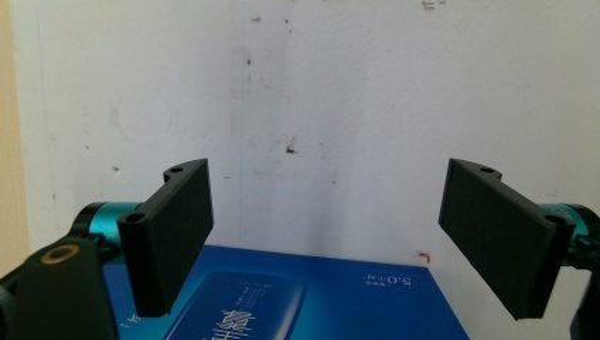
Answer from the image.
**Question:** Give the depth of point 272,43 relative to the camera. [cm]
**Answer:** Approximately 23.5 centimeters

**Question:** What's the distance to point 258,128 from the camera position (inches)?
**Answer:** Approximately 9.7 inches

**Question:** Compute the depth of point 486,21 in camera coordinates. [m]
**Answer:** Approximately 0.215 meters

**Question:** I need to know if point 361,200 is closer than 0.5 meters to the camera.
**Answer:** Yes

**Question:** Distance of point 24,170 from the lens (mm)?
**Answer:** Approximately 278 millimeters

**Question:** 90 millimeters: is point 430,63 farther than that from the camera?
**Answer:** Yes

